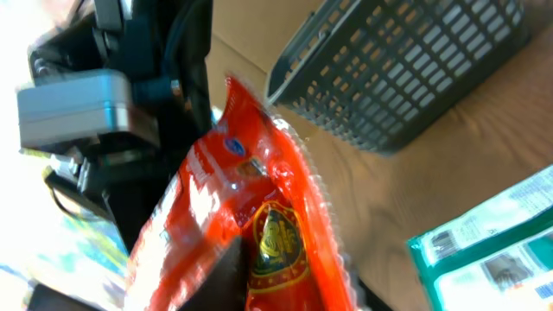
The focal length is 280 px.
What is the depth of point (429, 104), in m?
0.505
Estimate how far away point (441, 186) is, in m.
0.443
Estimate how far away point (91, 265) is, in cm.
145.1
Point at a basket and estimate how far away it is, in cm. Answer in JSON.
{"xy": [384, 59], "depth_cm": 45.3}
